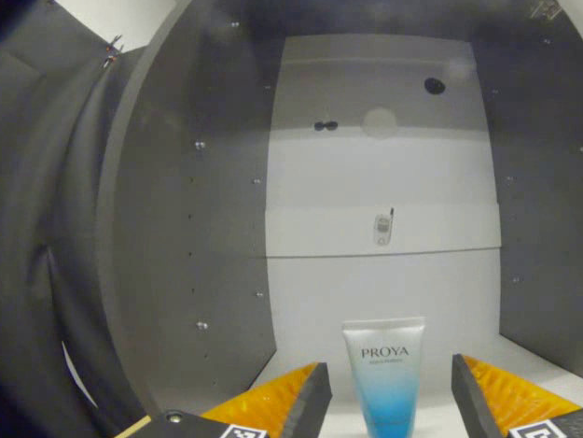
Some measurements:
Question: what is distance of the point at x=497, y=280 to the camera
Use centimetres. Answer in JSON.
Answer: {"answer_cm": 38.7}

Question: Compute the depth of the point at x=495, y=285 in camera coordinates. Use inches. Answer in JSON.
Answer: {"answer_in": 15.2}

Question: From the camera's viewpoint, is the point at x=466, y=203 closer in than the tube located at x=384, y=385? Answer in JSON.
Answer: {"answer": false}

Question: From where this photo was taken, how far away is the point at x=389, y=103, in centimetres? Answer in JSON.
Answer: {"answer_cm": 45.0}

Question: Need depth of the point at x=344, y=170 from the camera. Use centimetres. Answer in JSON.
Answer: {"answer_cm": 45.5}

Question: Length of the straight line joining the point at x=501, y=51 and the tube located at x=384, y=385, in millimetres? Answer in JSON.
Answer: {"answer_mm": 527}

